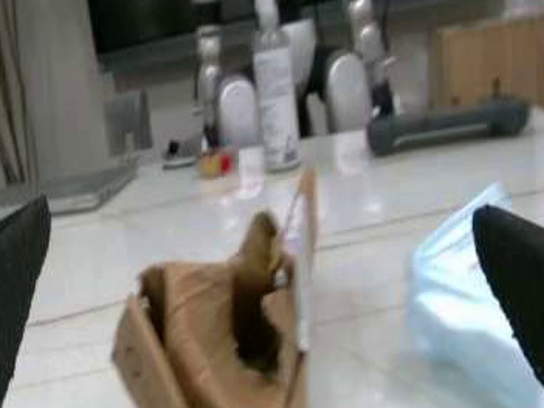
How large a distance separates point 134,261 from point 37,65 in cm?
250.5

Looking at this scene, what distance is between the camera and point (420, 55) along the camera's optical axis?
2351 millimetres

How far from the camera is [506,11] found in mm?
2120

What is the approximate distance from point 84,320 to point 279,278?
0.244m

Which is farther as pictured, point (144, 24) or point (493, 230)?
point (144, 24)

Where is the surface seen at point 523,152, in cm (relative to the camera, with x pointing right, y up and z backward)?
(30.6, 4.7, -66.1)

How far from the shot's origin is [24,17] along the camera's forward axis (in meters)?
2.638

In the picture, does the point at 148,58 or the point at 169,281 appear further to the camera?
the point at 148,58

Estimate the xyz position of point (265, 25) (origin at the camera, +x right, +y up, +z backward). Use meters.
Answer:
(-0.012, 0.196, -0.743)

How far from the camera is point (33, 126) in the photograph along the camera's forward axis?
2720 millimetres

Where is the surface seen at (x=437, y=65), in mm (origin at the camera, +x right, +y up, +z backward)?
(673, 427, -2170)

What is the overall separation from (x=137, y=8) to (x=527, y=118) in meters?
2.070

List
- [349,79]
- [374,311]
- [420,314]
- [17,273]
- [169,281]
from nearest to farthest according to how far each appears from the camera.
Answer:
[17,273] → [169,281] → [420,314] → [374,311] → [349,79]

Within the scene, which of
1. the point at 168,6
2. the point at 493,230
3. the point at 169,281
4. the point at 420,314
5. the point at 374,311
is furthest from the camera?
the point at 168,6

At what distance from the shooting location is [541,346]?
0.107m

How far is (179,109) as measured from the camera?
2606 mm

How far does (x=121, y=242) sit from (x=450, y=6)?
6.746 feet

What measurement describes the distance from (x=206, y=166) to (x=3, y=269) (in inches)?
28.42

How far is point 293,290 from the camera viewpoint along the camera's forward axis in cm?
28.1

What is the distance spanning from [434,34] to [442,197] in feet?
5.878

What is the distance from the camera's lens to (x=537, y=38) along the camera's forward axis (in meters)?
2.016

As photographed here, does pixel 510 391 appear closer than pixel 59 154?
Yes

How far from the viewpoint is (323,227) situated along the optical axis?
0.551 m
